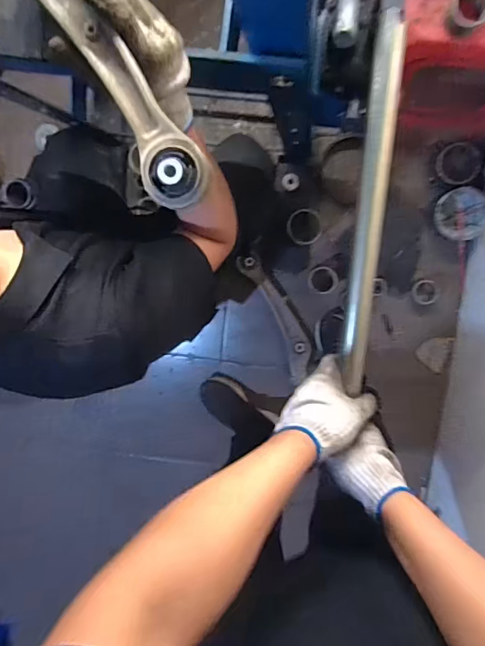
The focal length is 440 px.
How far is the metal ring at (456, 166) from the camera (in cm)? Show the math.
Endpoints: (433, 163), (484, 163)
Real size ≈ 12.3 cm
Apparent size = 484 − 433 = 51 px
Depth = focal length × real size ÷ apparent size = 440 × 12.3 ÷ 51 = 106.1 cm
